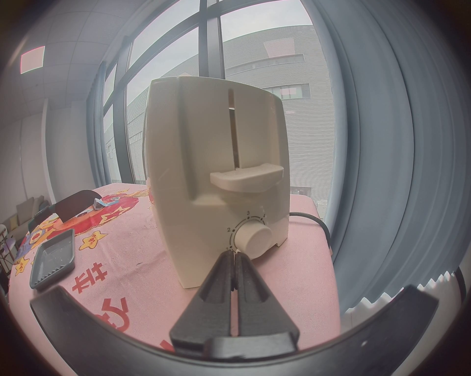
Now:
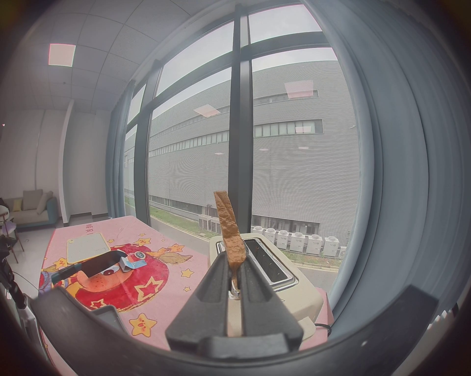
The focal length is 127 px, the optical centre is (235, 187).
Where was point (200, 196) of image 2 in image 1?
hidden
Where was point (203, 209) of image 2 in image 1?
hidden
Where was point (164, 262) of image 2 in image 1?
[137, 197]
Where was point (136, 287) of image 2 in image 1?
[102, 215]
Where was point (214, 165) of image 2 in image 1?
hidden
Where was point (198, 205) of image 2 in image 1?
hidden
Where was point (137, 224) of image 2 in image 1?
[119, 185]
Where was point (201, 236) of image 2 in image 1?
hidden
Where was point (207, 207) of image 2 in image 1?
hidden
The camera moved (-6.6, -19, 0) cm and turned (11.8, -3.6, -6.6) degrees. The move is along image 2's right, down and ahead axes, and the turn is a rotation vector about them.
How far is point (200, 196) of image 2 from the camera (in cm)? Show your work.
Same point in image 1: hidden, so can't triangulate
Estimated depth ≈ 100.7 cm
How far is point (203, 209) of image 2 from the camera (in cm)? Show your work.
Same point in image 1: hidden, so can't triangulate
Estimated depth ≈ 100.1 cm
